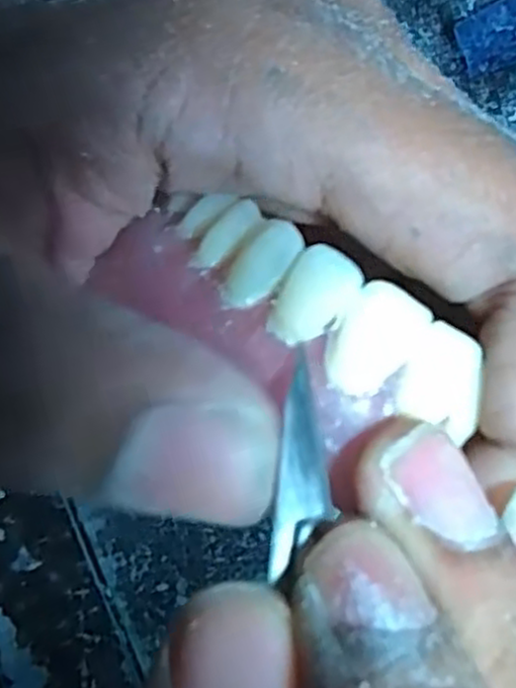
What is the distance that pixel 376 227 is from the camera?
0.080 m

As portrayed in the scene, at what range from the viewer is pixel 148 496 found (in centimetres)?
7.4

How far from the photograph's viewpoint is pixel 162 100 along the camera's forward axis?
0.080m

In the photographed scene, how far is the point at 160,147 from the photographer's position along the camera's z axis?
0.272 feet

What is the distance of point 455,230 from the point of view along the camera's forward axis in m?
0.076

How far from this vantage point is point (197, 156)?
8.3cm

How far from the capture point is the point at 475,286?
3.11 inches
